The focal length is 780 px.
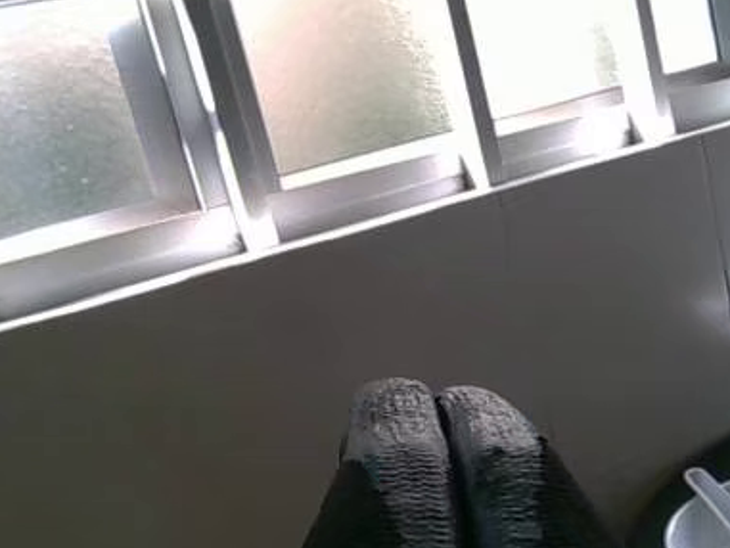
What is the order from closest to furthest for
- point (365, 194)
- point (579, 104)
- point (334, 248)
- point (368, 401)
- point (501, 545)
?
point (501, 545) < point (368, 401) < point (334, 248) < point (365, 194) < point (579, 104)

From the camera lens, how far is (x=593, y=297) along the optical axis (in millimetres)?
577

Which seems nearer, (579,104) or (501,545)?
(501,545)

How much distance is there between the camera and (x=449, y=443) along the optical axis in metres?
0.08

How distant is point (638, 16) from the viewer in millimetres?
652

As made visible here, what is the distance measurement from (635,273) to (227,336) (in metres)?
0.31

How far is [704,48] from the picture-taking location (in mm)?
762

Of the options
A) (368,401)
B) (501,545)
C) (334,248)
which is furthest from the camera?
(334,248)

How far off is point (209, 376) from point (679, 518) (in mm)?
285

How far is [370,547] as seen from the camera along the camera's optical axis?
0.208 ft

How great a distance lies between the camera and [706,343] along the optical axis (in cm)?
61.8

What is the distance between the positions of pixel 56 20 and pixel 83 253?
0.16m

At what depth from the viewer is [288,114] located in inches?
23.57

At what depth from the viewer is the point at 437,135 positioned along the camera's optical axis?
640 mm

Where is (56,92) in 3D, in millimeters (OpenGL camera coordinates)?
(-214, 125, -552)

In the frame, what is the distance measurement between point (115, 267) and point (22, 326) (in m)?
0.10

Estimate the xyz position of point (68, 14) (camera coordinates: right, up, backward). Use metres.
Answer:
(-0.203, 0.177, -0.548)

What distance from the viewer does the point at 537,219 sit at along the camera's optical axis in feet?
1.84

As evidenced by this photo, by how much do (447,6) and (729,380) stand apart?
1.233 feet

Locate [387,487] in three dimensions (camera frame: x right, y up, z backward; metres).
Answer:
(0.002, -0.019, -0.069)

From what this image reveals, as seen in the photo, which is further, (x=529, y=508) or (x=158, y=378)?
(x=158, y=378)

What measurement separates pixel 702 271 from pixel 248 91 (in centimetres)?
37.7

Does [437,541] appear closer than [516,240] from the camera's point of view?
Yes
